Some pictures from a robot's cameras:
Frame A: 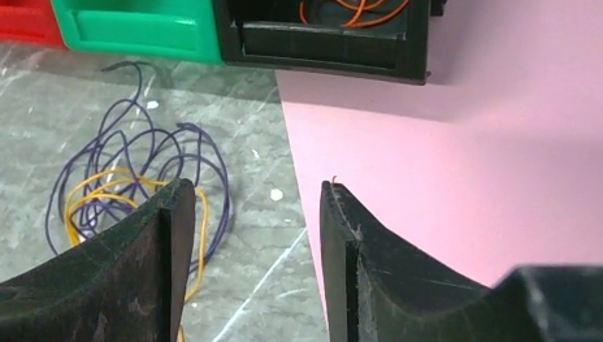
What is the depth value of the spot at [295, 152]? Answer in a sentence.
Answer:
The camera depth at the spot at [295, 152] is 33.8 centimeters.
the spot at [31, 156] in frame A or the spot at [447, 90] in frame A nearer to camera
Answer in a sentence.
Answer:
Of the spot at [31, 156] in frame A and the spot at [447, 90] in frame A, the one in front from the camera's view is the spot at [447, 90] in frame A.
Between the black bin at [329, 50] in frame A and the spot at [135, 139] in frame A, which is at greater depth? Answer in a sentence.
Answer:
Between the black bin at [329, 50] in frame A and the spot at [135, 139] in frame A, the object deeper in the scene is the spot at [135, 139] in frame A.
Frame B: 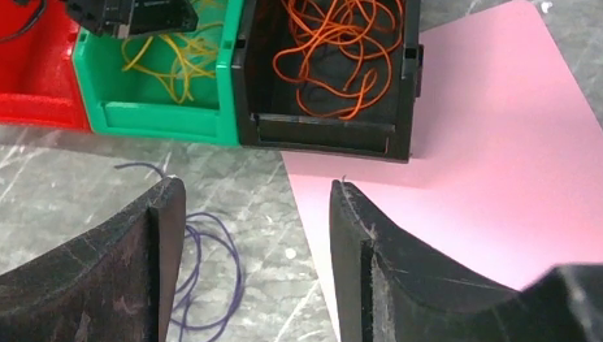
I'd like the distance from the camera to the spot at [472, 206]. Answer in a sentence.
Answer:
The spot at [472, 206] appears at a camera distance of 39.8 centimeters.
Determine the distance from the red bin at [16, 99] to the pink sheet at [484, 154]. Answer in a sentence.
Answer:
Measured point to point, the red bin at [16, 99] and the pink sheet at [484, 154] are 36.0 centimeters apart.
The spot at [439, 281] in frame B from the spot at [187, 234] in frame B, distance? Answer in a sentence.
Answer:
The distance from the spot at [439, 281] in frame B to the spot at [187, 234] in frame B is 36.2 centimeters.
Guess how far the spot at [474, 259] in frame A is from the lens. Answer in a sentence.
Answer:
The z-distance from the camera to the spot at [474, 259] in frame A is 29.5 centimeters.
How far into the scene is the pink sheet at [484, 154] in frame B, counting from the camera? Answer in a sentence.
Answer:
The camera depth at the pink sheet at [484, 154] in frame B is 40.6 centimeters.
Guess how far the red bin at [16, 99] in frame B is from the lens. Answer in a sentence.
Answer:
The depth of the red bin at [16, 99] in frame B is 43.4 centimeters.
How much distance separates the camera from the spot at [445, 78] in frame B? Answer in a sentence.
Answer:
The spot at [445, 78] in frame B is at a depth of 42.5 centimeters.
